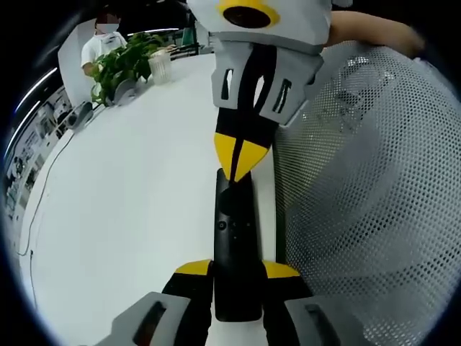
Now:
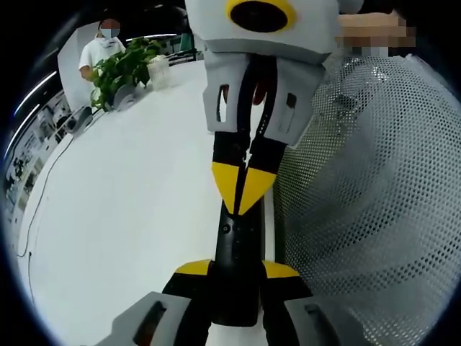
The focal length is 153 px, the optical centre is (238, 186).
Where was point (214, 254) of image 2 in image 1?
[212, 254]
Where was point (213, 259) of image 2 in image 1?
[212, 258]
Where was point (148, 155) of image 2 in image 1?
[148, 151]
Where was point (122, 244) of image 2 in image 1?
[121, 242]
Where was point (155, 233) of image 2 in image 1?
[154, 232]
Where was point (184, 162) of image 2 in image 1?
[185, 159]
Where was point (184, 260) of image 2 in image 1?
[183, 261]
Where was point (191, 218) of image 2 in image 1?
[191, 217]
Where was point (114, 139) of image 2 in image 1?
[114, 135]
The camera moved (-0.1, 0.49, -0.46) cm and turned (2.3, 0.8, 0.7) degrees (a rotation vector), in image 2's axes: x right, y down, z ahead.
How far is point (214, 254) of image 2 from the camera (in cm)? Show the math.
Match in image 1: (212, 254)
Lens distortion: too large to triangulate
Depth ≈ 12.9 cm
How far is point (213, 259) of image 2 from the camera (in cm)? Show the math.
Match in image 1: (212, 258)
Lens distortion: too large to triangulate
Depth ≈ 12.7 cm
